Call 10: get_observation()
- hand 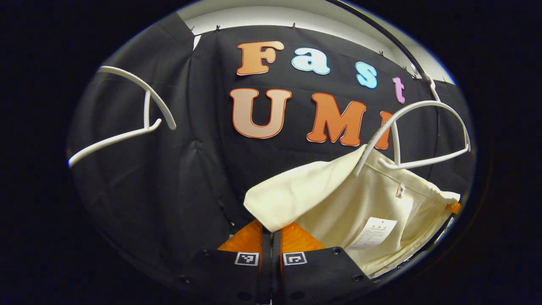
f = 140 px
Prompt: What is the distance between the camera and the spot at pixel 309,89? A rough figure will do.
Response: That's 64 cm.

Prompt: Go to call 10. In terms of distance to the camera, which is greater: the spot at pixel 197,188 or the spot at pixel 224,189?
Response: the spot at pixel 224,189

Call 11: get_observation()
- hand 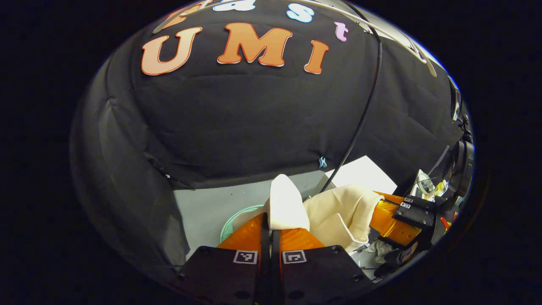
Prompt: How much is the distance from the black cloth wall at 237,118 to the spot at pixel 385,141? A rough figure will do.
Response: I'd say 123 cm.

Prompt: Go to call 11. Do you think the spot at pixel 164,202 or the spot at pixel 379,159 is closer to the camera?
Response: The spot at pixel 164,202 is in front.

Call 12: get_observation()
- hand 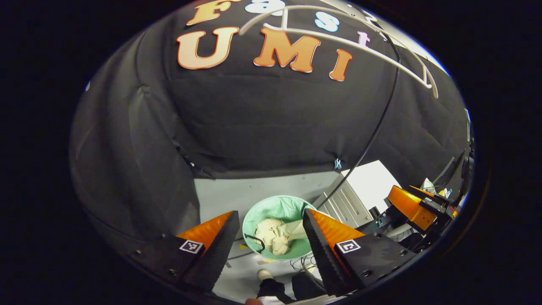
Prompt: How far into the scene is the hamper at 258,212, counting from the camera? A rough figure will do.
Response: The hamper at 258,212 sits about 63 cm away.

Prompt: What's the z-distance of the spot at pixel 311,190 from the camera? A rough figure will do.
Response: Approximately 130 cm.

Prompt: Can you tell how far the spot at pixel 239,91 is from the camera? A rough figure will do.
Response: Close to 68 cm.

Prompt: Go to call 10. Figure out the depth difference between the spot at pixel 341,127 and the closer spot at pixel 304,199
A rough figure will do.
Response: Looks like 57 cm.

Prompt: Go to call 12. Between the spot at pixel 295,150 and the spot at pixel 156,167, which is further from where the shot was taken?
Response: It would be the spot at pixel 295,150.

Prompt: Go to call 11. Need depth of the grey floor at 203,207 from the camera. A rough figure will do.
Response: Maybe 96 cm.

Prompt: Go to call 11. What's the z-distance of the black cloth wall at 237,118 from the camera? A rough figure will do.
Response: Looks like 75 cm.

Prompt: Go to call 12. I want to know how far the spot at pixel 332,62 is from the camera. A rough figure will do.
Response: Estimated at 61 cm.

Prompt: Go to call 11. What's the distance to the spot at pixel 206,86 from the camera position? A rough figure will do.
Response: 55 cm.

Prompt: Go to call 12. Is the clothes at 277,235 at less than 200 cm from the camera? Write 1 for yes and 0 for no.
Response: 1

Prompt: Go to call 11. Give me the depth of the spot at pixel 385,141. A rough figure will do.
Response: That's 88 cm.

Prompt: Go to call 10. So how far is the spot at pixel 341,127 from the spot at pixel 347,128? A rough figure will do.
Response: ~4 cm

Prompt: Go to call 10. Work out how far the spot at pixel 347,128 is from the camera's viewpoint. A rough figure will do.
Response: Close to 69 cm.

